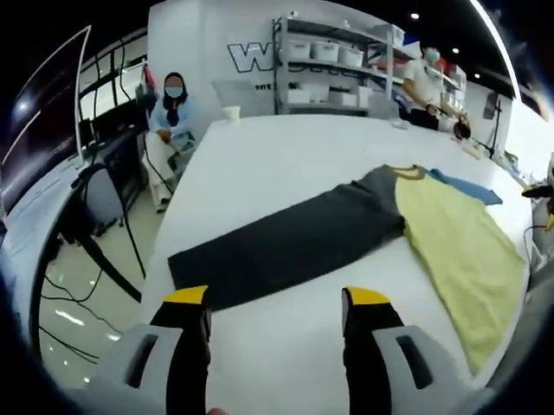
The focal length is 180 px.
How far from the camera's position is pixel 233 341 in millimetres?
124

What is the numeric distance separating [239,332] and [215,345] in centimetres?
2.6

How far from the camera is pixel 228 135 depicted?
0.61 metres

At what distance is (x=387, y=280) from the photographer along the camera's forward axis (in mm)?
165

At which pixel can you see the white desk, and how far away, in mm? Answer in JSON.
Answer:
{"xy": [285, 165], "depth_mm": 383}

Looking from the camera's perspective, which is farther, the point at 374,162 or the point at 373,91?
the point at 373,91

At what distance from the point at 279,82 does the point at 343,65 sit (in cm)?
90.0

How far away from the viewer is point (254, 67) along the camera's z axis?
6.328 ft

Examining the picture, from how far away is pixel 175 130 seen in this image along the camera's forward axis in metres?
1.39

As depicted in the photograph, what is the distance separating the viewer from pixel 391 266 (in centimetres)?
17.7

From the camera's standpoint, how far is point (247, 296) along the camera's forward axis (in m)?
0.16

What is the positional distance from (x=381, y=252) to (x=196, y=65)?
2.67 metres

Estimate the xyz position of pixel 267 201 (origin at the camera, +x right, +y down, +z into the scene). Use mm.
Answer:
(-19, -9, 283)

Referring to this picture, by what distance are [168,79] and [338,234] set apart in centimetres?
193.1

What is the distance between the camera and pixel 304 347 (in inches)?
4.73

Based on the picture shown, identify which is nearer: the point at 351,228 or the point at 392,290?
the point at 392,290

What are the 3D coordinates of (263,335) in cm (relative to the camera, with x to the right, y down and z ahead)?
(-1.5, 11.1, 12.9)

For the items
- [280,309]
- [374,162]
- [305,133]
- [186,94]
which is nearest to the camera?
[280,309]
